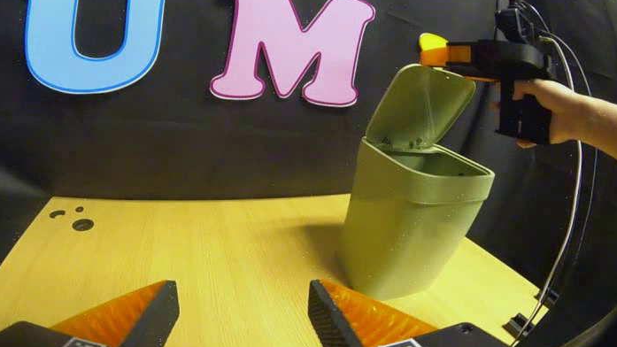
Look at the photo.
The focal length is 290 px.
### What distance separates the pale green bin seen at (408,235) from the camera?
15.8 in.

### What distance separates the wooden table seen at (203,250) from the camera?
20.5 in.

### What distance separates the spot at pixel (290,127) from the camera?
25.5 in.

### What distance separates the spot at pixel (296,328) from the camera?
15.0 in.

